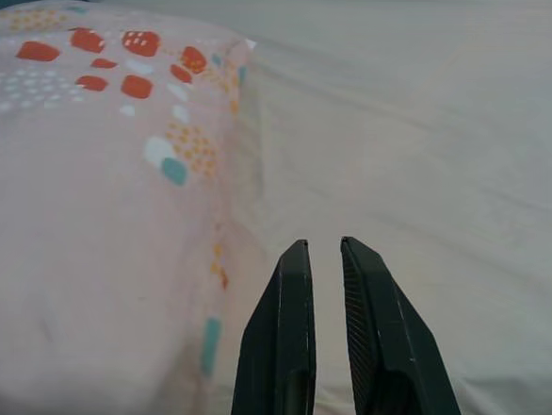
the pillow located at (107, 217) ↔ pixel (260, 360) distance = 18 cm
